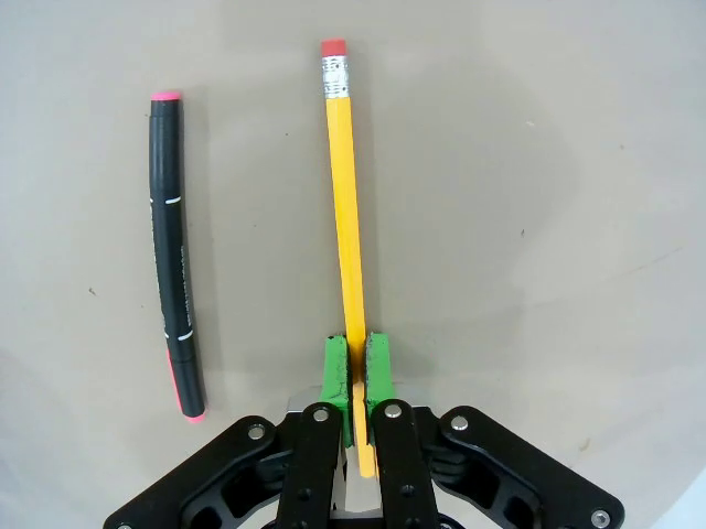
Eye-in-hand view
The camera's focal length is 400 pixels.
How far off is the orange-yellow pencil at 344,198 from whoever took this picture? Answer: roughly 0.120 meters
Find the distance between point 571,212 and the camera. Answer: roughly 0.130 meters
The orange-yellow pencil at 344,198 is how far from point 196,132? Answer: roughly 0.051 meters
